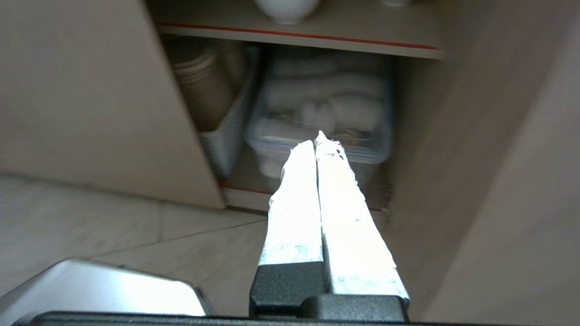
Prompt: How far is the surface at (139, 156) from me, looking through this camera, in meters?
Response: roughly 0.639 meters

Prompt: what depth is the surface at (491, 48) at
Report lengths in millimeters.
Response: roughly 293 millimeters

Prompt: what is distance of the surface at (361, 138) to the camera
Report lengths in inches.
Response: roughly 26.8 inches

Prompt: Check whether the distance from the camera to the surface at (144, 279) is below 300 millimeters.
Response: no

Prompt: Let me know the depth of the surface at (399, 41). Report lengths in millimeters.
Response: roughly 449 millimeters

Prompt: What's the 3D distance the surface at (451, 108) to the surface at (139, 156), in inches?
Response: roughly 23.8 inches

